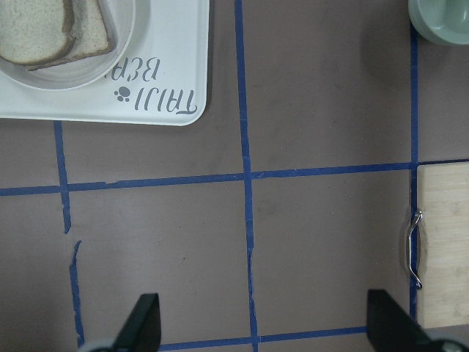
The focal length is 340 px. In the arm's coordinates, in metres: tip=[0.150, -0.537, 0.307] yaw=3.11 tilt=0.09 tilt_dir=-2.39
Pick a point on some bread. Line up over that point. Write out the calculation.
Bread: pixel (37, 37)
Where the gripper would land: (231, 208)
Gap right in the image ≈ -0.232 m
Gap up in the image ≈ 0.220 m
Image right, in the arm's axes = (cos(yaw), sin(yaw)) = (cos(3.11), sin(3.11)) = (-1.000, 0.032)
Image up, in the arm's axes = (-sin(yaw), cos(yaw)) = (-0.032, -1.000)
Move = gap right × image right + gap up × image up = -0.232 × (-1.000, 0.032) + 0.220 × (-0.032, -1.000) = (0.225, -0.227) m
Goal = tip + move = (0.150, -0.537) + (0.225, -0.227) = (0.375, -0.764) m
Length of the move = √(0.225² + (-0.227)²) = 0.320 m
Lined up already (within 0.02 m)? 0.320 ≥ 0.02, so no
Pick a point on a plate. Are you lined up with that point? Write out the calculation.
Plate: pixel (78, 73)
Where the gripper would land: (231, 208)
Gap right in the image ≈ -0.192 m
Gap up in the image ≈ 0.180 m
Image right, in the arm's axes = (cos(yaw), sin(yaw)) = (cos(3.11), sin(3.11)) = (-1.000, 0.032)
Image up, in the arm's axes = (-sin(yaw), cos(yaw)) = (-0.032, -1.000)
Move = gap right × image right + gap up × image up = -0.192 × (-1.000, 0.032) + 0.180 × (-0.032, -1.000) = (0.186, -0.186) m
Goal = tip + move = (0.150, -0.537) + (0.186, -0.186) = (0.336, -0.723) m
Length of the move = √(0.186² + (-0.186)²) = 0.263 m
Lined up (within 0.02 m)? 0.263 ≥ 0.02, so no
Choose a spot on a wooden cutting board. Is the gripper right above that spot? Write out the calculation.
Wooden cutting board: pixel (443, 182)
Where the gripper would land: (231, 208)
Gap right in the image ≈ 0.293 m
Gap up in the image ≈ 0.027 m
Image right, in the arm's axes = (cos(yaw), sin(yaw)) = (cos(3.11), sin(3.11)) = (-1.000, 0.032)
Image up, in the arm's axes = (-sin(yaw), cos(yaw)) = (-0.032, -1.000)
Move = gap right × image right + gap up × image up = 0.293 × (-1.000, 0.032) + 0.027 × (-0.032, -1.000) = (-0.294, -0.018) m
Goal = tip + move = (0.150, -0.537) + (-0.294, -0.018) = (-0.144, -0.555) m
Length of the move = √((-0.294)² + (-0.018)²) = 0.295 m
Lined up (within 0.02 m)? 0.295 ≥ 0.02, so no
